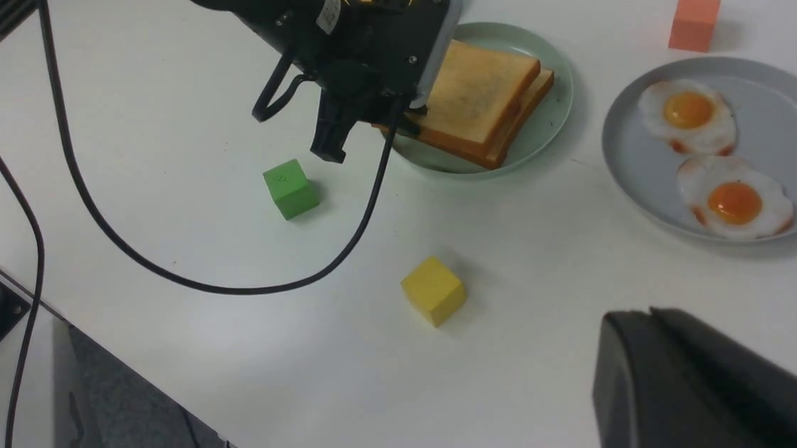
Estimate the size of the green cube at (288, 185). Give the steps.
Physical size ≈ 4.8 cm
Edges: (278, 166), (303, 212)
Apparent size = sqrt((303 - 278)^2 + (212 - 166)^2) = 52 px
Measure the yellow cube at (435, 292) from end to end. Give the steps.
Physical size ≈ 4.6 cm
Edges: (413, 270), (455, 311)
Apparent size = sqrt((455 - 413)^2 + (311 - 270)^2) = 59 px
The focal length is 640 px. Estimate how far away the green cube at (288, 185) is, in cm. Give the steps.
Depth = focal length * physical size / apparent size = 640 * 4.8 / 52 = 59.1 cm
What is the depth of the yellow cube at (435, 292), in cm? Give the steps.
Depth = focal length * physical size / apparent size = 640 * 4.6 / 59 = 49.9 cm
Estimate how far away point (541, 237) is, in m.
0.54
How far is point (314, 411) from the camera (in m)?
0.50
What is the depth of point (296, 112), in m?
0.67
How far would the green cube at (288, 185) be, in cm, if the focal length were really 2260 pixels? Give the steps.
Depth = focal length * physical size / apparent size = 2260 * 4.8 / 52 = 208.6 cm
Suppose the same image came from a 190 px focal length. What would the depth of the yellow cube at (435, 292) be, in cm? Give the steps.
Depth = focal length * physical size / apparent size = 190 * 4.6 / 59 = 14.8 cm
